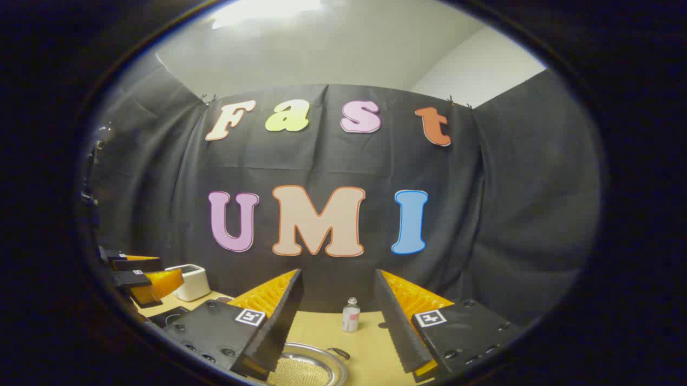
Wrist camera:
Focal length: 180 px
[request] Judging from the image, how far is the spot at pixel (x=255, y=145) from the spot at pixel (x=361, y=187)?
1) 54.8cm
2) 28.1cm
[reply] 1) 54.8cm
[request] How far away from the viewer does the spot at pixel (x=361, y=187) sit?
1) 72.4cm
2) 113.1cm
[reply] 1) 72.4cm
[request] The spot at pixel (x=255, y=145) — depth?
1) 351.2cm
2) 769.5cm
3) 73.1cm
4) 160.3cm
[reply] 3) 73.1cm
[request] Depth reading at the spot at pixel (x=197, y=175)?
1) 37.4cm
2) 60.5cm
[reply] 2) 60.5cm
[request] The spot at pixel (x=388, y=75) vs the spot at pixel (x=330, y=134), which is nearer the lens?
1) the spot at pixel (x=330, y=134)
2) the spot at pixel (x=388, y=75)
[reply] 1) the spot at pixel (x=330, y=134)
[request] What is the distance between the camera and the spot at pixel (x=259, y=110)?
1) 75.9cm
2) 123.4cm
[reply] 1) 75.9cm
[request] Measure how far the spot at pixel (x=330, y=134) and the spot at pixel (x=197, y=175) are from each other.
1) 7.1cm
2) 15.2cm
3) 68.3cm
4) 32.2cm
[reply] 3) 68.3cm
[request] How far away from the viewer does the spot at pixel (x=377, y=214) sit?
1) 35.8cm
2) 70.3cm
[reply] 2) 70.3cm
